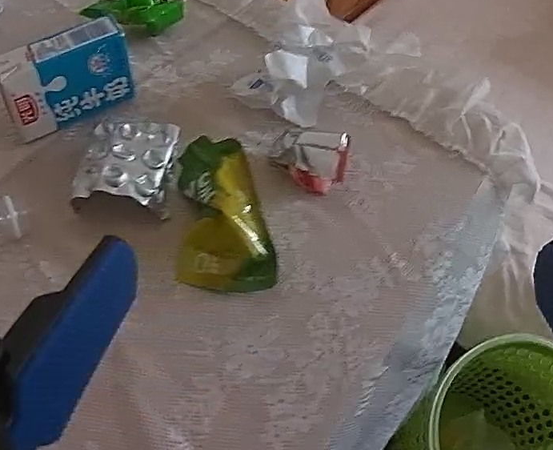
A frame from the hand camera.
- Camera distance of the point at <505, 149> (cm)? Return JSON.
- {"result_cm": 40.0}
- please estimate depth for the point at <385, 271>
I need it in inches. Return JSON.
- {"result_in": 13.2}
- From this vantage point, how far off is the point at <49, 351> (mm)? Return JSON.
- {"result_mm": 84}
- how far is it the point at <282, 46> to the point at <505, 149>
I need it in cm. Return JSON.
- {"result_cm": 21.7}
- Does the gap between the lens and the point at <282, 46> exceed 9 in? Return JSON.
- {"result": true}
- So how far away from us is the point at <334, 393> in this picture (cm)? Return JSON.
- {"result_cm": 28.8}
